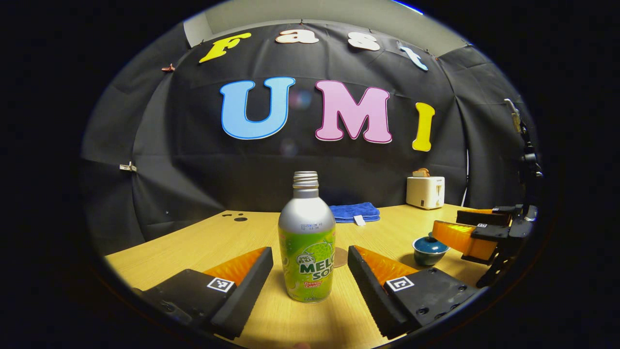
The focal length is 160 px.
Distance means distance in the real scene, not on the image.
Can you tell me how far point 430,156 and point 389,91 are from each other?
472mm

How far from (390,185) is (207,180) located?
86.3cm

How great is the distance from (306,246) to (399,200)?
742 mm

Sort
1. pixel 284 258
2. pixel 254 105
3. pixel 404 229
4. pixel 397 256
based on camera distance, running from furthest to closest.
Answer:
pixel 254 105, pixel 404 229, pixel 397 256, pixel 284 258

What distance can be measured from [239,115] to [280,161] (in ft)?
0.95

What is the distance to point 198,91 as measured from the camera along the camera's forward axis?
504 mm

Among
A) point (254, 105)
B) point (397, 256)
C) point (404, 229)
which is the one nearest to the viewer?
point (397, 256)

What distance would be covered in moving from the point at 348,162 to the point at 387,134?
253mm

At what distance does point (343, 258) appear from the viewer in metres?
0.29

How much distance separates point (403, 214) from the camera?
0.56 metres

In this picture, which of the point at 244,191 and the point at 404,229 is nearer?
the point at 404,229

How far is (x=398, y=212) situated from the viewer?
0.61 m

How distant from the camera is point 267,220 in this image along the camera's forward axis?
1.817ft

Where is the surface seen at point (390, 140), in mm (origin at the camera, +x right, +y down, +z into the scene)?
(384, -198, 648)

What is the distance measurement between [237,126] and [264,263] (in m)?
0.61

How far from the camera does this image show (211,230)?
1.359ft

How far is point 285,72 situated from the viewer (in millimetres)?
548

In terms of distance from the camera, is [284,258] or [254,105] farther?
[254,105]

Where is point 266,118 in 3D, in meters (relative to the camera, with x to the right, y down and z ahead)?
(-0.180, -0.274, 0.575)

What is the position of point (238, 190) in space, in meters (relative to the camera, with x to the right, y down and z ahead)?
(-0.309, 0.065, 0.612)

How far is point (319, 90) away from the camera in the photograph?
0.58 meters

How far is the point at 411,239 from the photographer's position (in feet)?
1.10
